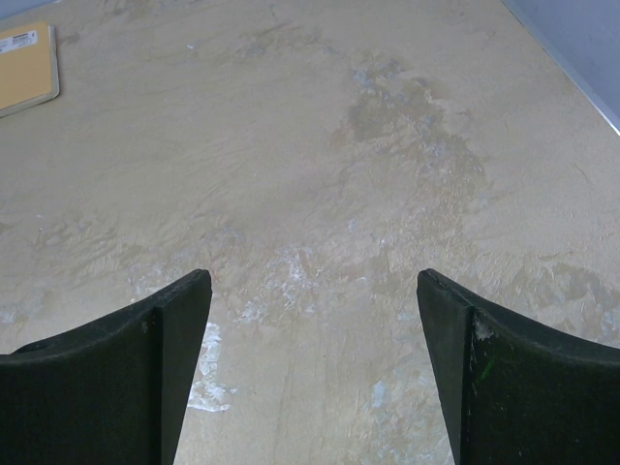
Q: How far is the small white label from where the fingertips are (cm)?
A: 43.5
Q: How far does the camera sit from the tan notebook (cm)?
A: 36.9
